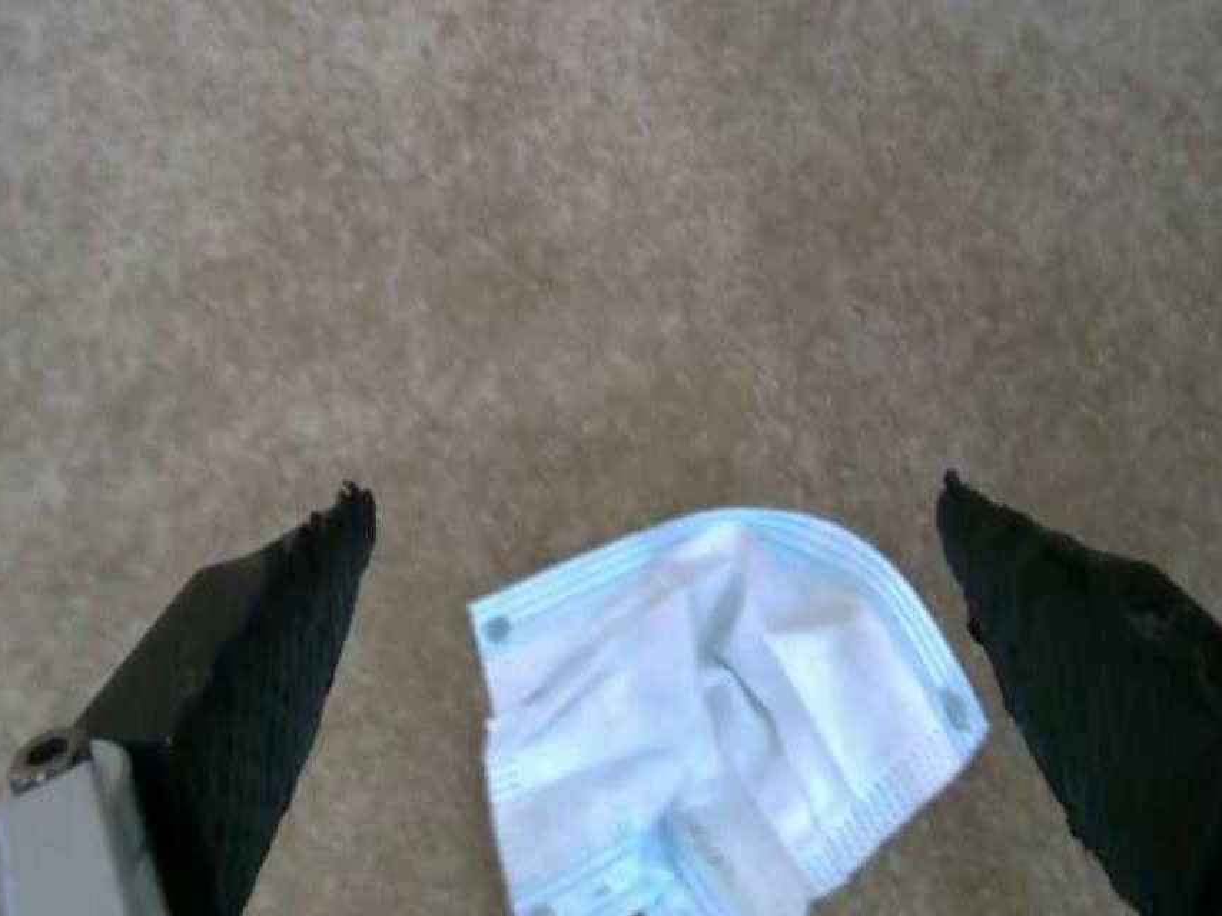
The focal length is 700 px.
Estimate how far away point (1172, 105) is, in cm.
25.8
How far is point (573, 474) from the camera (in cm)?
22.9
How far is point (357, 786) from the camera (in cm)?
20.5
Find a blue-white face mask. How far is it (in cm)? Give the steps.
Position in the image: (730, 699)
Edges: (489, 790), (969, 688)
Span in the image = √((969 − 489)² + (790 − 688)²) = 491 px
Actual span ≈ 12.2 cm
Depth = focal length × actual span / span in the image = 700 × 12.2 / 491 = 17.4 cm
